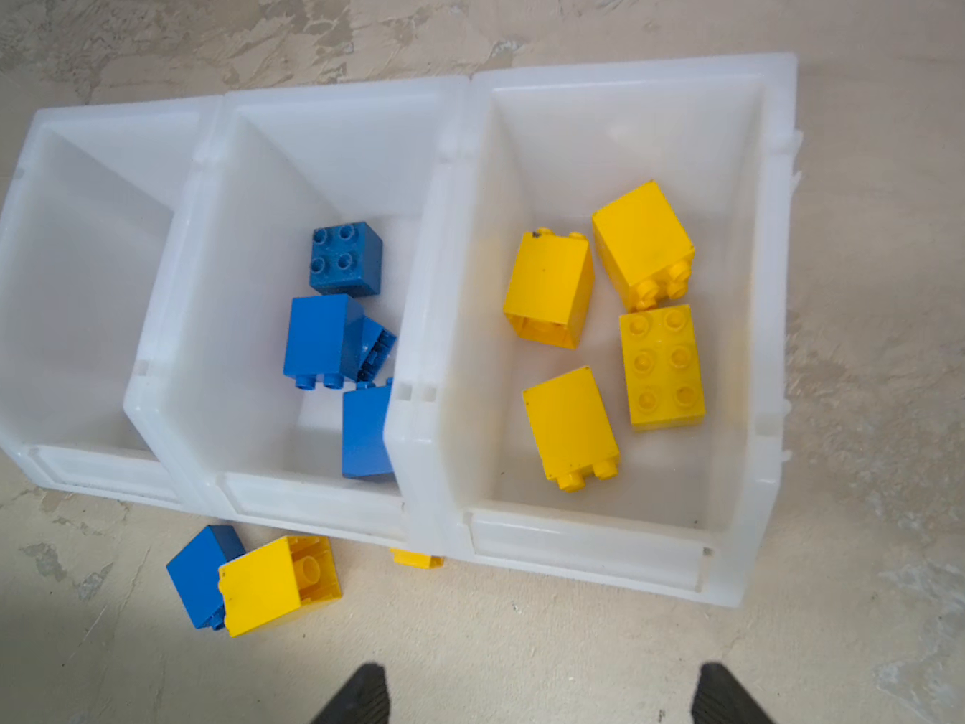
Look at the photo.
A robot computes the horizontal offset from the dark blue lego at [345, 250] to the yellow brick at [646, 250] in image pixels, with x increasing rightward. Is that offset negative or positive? positive
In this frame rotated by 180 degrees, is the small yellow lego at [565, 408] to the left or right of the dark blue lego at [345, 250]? left
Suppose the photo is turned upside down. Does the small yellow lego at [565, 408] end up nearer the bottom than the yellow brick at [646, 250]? no
